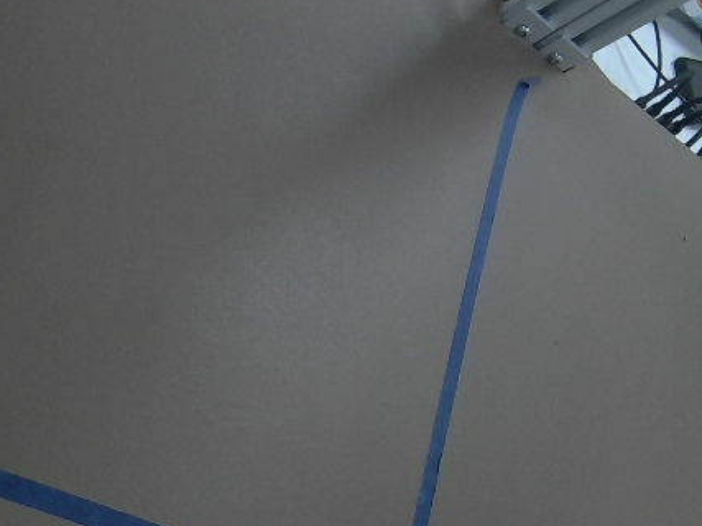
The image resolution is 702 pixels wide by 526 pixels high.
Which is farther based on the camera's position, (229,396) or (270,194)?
(270,194)

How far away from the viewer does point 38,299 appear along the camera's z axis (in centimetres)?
30.3

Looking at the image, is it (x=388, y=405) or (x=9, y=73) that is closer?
(x=9, y=73)

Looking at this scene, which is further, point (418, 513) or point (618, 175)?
point (618, 175)

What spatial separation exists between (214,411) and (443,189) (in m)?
0.19

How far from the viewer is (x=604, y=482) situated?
460 millimetres

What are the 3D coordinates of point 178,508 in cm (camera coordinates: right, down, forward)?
(-7.2, 10.3, 31.2)

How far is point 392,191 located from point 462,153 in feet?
0.20

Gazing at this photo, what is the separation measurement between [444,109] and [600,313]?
6.50 inches

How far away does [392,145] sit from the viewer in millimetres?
429

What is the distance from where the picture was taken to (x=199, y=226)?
13.83 inches

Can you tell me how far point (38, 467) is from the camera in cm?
28.7

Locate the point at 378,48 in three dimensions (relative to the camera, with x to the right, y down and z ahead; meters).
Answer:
(0.015, -0.120, 0.439)

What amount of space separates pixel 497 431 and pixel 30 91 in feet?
0.96

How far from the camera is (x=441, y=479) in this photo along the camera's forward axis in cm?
39.5

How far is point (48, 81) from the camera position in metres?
0.33

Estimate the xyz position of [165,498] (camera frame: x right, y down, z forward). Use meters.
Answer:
(-0.078, 0.099, 0.310)

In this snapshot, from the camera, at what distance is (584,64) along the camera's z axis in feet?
1.78

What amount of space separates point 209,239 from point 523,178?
8.67 inches

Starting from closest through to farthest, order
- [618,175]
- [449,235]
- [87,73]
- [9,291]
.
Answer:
[9,291] → [87,73] → [449,235] → [618,175]

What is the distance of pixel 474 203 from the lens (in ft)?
1.49

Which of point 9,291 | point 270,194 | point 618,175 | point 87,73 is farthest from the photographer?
point 618,175

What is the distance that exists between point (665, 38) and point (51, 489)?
0.72 metres
